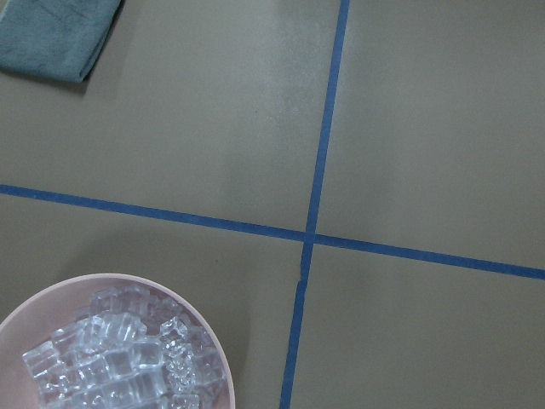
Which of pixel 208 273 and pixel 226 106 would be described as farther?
pixel 226 106

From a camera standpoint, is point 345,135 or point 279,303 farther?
point 345,135

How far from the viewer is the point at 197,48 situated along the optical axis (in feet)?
1.446

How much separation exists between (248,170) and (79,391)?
9.93 inches

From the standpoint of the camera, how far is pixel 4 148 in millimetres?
422

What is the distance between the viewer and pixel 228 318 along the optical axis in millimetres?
393

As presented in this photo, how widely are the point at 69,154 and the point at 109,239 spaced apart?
103 millimetres

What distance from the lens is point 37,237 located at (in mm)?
407

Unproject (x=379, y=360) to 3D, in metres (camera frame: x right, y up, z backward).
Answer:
(0.104, -0.154, -0.386)

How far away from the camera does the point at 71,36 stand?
0.430 m

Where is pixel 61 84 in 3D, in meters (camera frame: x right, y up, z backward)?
(-0.234, 0.131, -0.434)

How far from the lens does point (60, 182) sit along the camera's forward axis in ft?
1.364

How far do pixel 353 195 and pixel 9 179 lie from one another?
0.365 m

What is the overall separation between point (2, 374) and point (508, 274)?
1.543 ft

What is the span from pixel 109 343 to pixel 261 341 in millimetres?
140

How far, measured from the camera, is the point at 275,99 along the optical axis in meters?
0.431

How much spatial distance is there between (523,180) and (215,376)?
36.5 centimetres

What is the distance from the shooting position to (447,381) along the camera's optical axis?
0.382 metres

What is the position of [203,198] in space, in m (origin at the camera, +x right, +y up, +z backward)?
(-0.074, 0.005, -0.413)

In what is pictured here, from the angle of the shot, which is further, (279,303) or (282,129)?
(282,129)

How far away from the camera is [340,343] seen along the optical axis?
388mm
